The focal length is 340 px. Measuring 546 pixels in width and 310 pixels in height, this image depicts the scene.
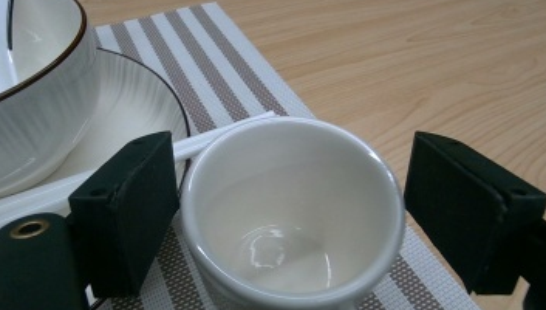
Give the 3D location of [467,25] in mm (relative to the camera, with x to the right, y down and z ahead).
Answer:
(177, -117, 307)

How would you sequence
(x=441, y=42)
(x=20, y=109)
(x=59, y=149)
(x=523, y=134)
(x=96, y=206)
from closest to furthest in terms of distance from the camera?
(x=96, y=206)
(x=20, y=109)
(x=59, y=149)
(x=523, y=134)
(x=441, y=42)

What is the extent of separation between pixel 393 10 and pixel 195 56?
7.62 inches

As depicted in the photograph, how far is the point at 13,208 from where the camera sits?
12.2 cm

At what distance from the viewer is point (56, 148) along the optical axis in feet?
0.449

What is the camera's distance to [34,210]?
12.3cm

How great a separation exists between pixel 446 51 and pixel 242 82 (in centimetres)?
17.1

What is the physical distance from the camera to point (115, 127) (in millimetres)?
193

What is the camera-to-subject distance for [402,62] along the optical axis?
0.865 feet

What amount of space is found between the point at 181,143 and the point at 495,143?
19.1 centimetres

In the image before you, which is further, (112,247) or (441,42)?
(441,42)

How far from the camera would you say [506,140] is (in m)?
0.213

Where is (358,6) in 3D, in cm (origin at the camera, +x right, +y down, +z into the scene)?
(8.0, -13.9, 31.9)

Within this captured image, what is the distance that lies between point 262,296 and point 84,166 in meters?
0.145

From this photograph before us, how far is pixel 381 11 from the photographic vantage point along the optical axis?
0.315 m

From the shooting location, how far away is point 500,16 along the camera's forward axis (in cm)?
32.1

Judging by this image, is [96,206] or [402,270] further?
[402,270]

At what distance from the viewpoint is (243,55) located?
260 millimetres

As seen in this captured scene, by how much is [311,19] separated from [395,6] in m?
0.088

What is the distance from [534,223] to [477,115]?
0.599 feet

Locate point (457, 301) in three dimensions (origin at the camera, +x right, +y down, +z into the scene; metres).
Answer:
(0.081, 0.065, 0.145)

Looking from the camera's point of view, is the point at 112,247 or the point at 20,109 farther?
the point at 20,109

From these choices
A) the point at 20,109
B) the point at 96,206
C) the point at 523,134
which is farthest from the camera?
the point at 523,134
